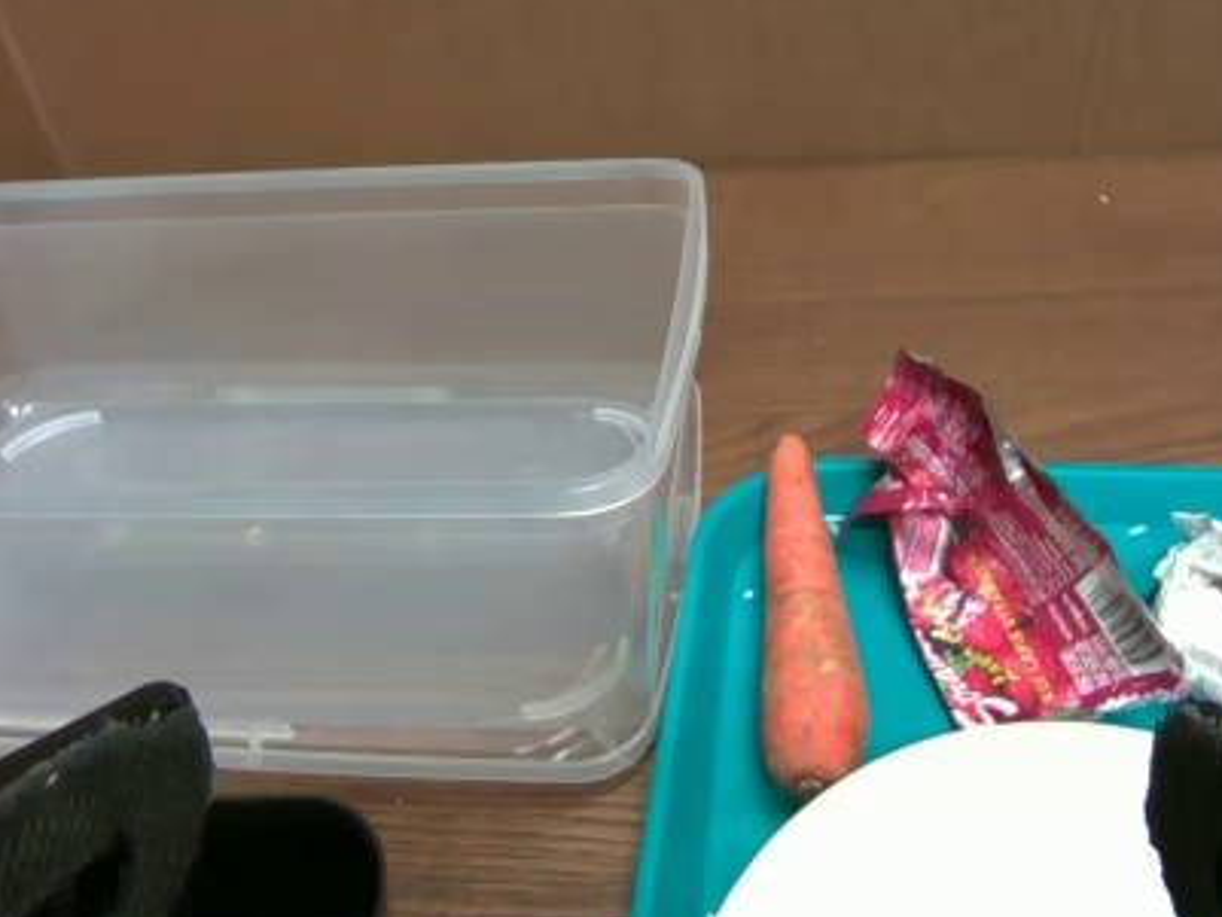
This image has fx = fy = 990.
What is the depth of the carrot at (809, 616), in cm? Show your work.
Actual span: about 2.3 cm
Edge pixels: (766, 616), (848, 616)
Apparent span = 848 - 766 = 82 px
Depth = focal length * actual span / apparent span = 990 * 2.3 / 82 = 27.8 cm
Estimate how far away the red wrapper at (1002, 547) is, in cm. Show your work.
Actual span: about 5.7 cm
Edge pixels: (909, 606), (1072, 504)
Apparent span = sqrt((1072 - 909)^2 + (606 - 504)^2) = 192 px
Depth = focal length * actual span / apparent span = 990 * 5.7 / 192 = 29.4 cm
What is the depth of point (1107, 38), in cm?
56.1
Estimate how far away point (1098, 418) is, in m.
0.388
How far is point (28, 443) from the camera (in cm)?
41.3
